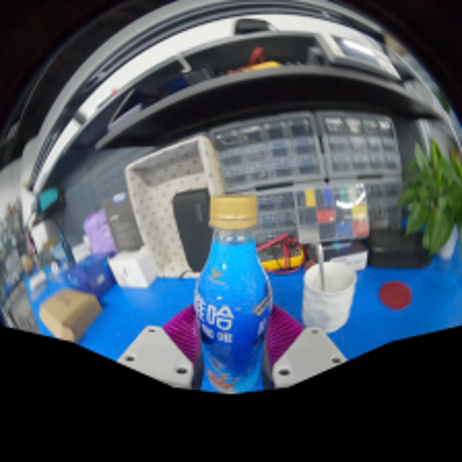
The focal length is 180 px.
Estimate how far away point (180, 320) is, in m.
0.105
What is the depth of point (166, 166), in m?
0.467
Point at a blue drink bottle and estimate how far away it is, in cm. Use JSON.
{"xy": [232, 310], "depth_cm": 9.3}
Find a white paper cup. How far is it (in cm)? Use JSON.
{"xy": [328, 295], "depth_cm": 19.2}
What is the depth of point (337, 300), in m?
0.190
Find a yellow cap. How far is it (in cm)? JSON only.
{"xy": [234, 211], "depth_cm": 9.4}
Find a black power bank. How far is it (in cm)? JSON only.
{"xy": [182, 207], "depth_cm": 41.8}
